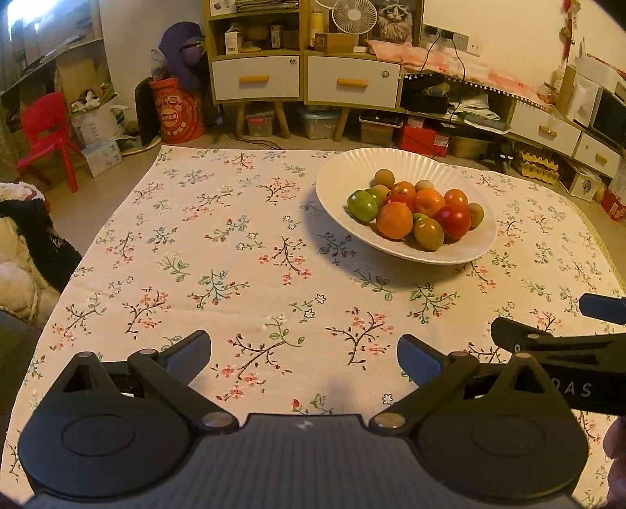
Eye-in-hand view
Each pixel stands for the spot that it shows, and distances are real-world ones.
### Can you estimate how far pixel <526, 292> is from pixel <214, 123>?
~49.6 inches.

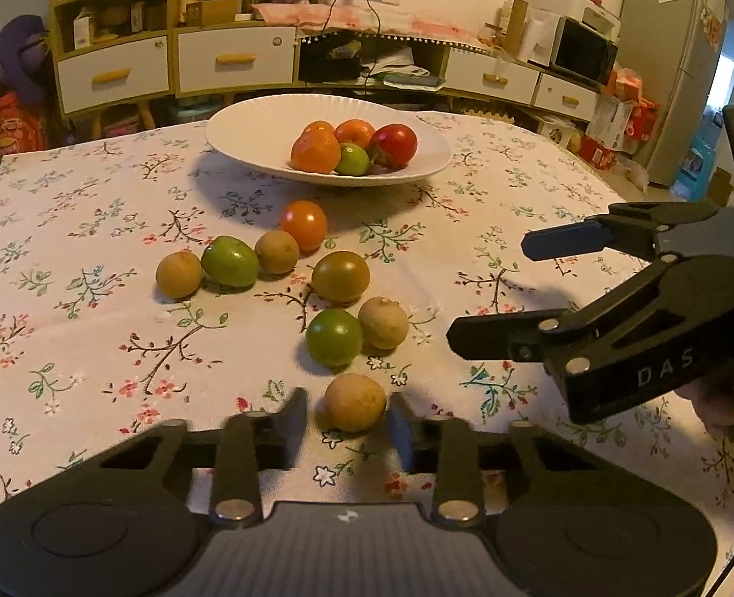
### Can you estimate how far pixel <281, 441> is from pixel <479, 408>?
~4.3 inches.

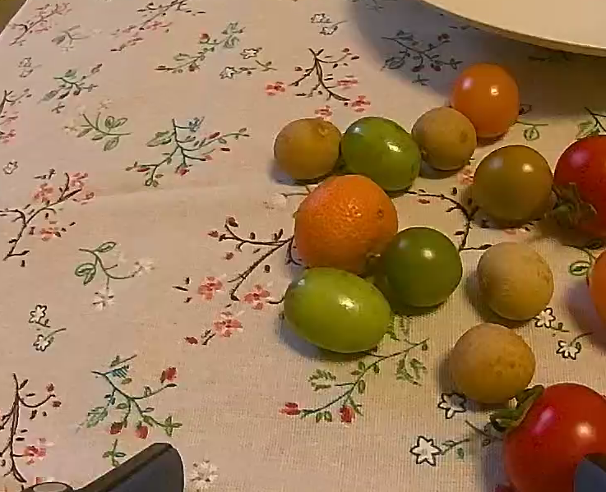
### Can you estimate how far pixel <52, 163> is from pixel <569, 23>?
~11.2 inches.

